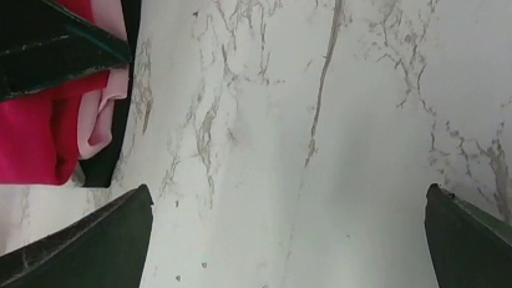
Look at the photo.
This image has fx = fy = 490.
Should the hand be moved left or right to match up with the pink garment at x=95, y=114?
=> left
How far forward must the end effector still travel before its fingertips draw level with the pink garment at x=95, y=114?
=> about 126 millimeters
